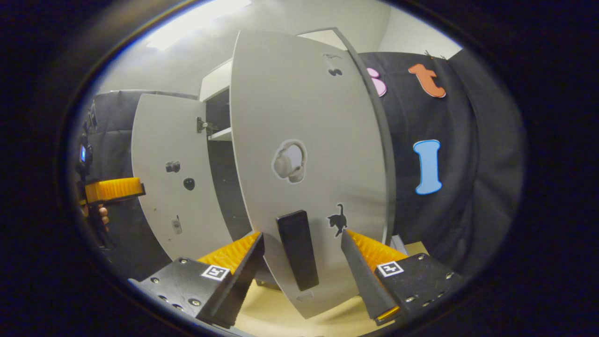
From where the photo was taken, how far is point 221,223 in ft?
1.51

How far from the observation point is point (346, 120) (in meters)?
0.20

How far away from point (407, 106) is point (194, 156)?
0.90 m

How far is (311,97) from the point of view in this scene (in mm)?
170

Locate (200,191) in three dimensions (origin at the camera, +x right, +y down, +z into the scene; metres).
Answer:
(-0.324, 0.069, 0.401)

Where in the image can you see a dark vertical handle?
(298, 247)

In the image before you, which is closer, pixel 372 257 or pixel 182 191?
pixel 372 257

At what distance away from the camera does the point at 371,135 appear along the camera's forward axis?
0.22 m

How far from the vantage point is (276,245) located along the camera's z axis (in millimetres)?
151

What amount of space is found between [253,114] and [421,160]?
68.9 cm

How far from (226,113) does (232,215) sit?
0.47 meters

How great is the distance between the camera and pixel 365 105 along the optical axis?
0.22 meters

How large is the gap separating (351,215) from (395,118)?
2.030 ft

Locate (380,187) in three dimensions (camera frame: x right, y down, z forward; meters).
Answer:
(0.138, 0.030, 0.233)

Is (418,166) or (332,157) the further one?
(418,166)

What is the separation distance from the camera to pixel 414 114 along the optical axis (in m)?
0.49

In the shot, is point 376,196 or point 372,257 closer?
point 372,257

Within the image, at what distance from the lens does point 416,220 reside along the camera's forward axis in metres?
0.54
